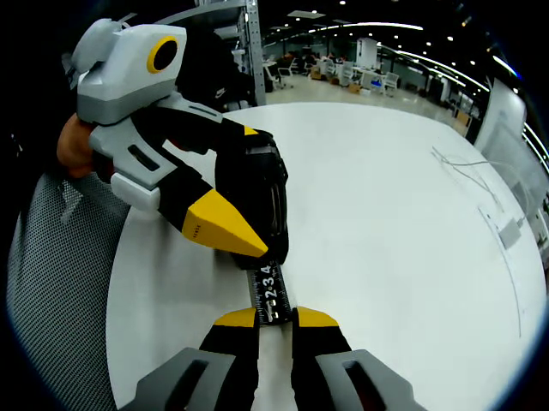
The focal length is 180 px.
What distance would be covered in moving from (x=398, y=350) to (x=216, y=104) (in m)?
1.064

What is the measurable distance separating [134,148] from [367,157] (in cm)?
28.1

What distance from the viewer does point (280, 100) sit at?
246.0cm

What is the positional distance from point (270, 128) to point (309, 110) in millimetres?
141

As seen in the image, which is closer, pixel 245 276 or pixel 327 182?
pixel 245 276

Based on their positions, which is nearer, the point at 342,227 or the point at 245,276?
the point at 245,276

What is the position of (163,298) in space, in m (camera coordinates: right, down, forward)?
(-0.103, 0.073, 0.129)

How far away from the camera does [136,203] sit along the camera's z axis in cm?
8.5

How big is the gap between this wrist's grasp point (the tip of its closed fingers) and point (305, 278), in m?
0.026

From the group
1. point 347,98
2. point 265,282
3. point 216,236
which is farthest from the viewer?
point 347,98

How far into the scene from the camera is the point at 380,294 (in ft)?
0.401

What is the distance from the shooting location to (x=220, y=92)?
2.437 ft

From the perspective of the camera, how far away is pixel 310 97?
8.363 feet

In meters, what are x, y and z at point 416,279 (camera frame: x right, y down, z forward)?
(0.128, 0.057, 0.124)

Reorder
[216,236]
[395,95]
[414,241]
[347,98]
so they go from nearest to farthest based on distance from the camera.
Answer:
[216,236] → [414,241] → [347,98] → [395,95]

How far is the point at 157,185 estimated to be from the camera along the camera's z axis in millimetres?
86

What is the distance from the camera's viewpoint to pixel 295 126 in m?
0.318

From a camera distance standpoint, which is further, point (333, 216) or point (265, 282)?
point (333, 216)

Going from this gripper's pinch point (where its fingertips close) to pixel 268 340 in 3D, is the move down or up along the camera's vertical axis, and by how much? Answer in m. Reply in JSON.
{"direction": "down", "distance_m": 0.027}

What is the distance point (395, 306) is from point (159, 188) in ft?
0.620

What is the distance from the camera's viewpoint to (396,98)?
2867 mm

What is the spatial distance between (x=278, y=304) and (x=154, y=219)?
185 millimetres

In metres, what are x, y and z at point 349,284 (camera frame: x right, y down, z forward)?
(0.058, 0.054, 0.131)

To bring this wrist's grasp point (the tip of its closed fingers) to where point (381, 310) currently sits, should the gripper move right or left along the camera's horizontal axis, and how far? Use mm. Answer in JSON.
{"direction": "right", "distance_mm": 78}

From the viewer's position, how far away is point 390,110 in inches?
15.84

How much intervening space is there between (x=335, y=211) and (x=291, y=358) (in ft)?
0.462

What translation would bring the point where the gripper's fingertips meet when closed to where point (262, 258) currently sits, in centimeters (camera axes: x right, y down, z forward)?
(-1.6, -3.2, 0.8)
